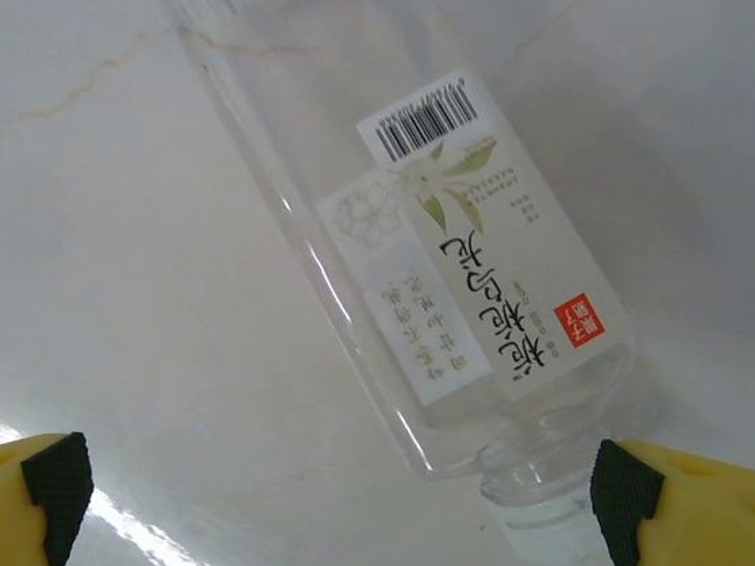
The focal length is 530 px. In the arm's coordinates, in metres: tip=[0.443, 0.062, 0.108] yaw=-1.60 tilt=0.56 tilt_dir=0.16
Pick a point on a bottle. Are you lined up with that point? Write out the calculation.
Bottle: pixel (481, 324)
Going straight down, the gripper lands at: (370, 389)
Error right in the picture ≈ 0.030 m
Error up in the picture ≈ 0.024 m
Picture right, in the arm's axes = (cos(yaw), sin(yaw)) = (cos(-1.60), sin(-1.60)) = (-0.029, -1.000)
Picture up, in the arm's axes = (-sin(yaw), cos(yaw)) = (1.000, -0.029)
Move = error right × picture right + error up × picture up = 0.030 × (-0.029, -1.000) + 0.024 × (1.000, -0.029) = (0.023, -0.031) m
New position = tip + move = (0.443, 0.062) + (0.023, -0.031) = (0.466, 0.031) m
Length of the move = √(0.023² + (-0.031)²) = 0.039 m
Lined up (within 0.02 m)? 0.039 ≥ 0.02, so no
